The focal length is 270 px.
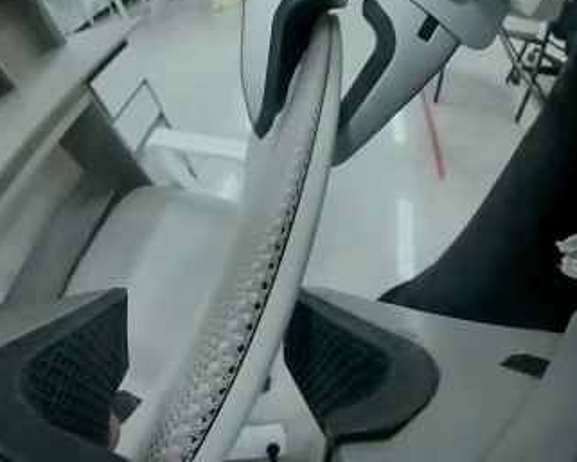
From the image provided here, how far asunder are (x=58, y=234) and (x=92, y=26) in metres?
3.69

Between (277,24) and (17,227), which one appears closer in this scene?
(277,24)

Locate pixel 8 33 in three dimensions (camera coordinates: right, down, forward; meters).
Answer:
(-0.826, -0.574, 0.380)

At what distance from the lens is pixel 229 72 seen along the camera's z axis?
1504 mm

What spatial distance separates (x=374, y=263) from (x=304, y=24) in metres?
0.89

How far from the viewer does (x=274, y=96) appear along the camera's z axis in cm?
13.6

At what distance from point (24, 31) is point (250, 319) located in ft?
3.53

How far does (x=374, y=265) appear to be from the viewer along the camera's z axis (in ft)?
3.11

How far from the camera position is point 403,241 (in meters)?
0.98

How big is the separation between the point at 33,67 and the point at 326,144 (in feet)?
3.17

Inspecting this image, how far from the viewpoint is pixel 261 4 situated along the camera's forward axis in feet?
0.35

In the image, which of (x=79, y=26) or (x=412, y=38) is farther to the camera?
(x=79, y=26)

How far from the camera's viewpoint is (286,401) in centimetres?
77.8

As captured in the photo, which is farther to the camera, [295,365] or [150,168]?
[150,168]

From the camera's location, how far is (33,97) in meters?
0.39

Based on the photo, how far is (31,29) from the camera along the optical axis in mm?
445

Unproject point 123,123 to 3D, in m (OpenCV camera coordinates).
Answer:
(-0.451, -0.291, 0.614)
